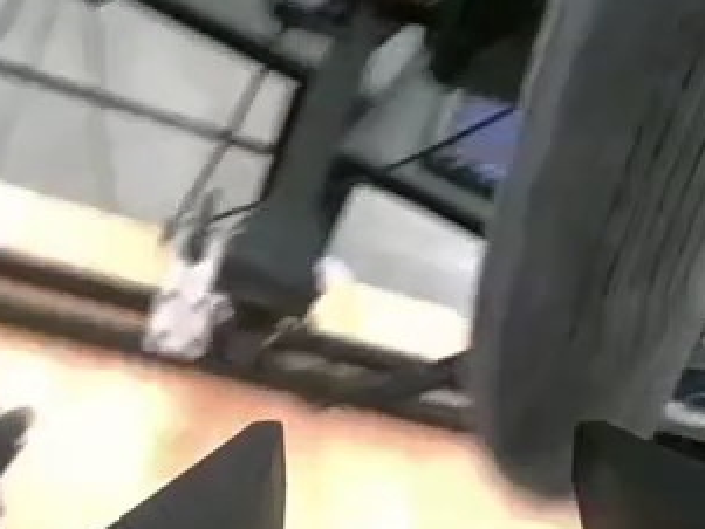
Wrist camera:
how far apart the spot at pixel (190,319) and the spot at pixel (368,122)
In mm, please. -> 428 mm
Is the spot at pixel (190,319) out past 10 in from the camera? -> Yes
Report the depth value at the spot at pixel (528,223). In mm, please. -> 103 mm
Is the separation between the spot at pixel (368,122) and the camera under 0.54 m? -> No
